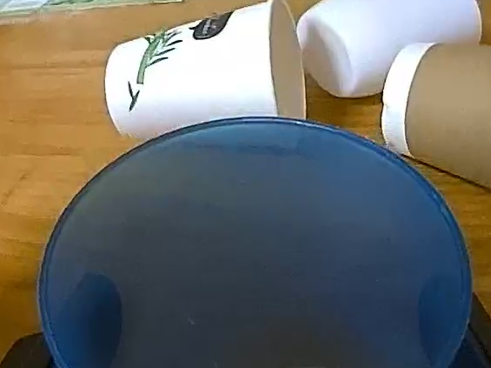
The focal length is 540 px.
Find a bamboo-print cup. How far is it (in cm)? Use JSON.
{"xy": [228, 65], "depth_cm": 22.3}
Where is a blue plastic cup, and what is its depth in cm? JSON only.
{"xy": [253, 293], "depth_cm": 12.8}
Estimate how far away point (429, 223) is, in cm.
9.4
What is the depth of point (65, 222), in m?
0.10
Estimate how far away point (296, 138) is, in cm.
10.5
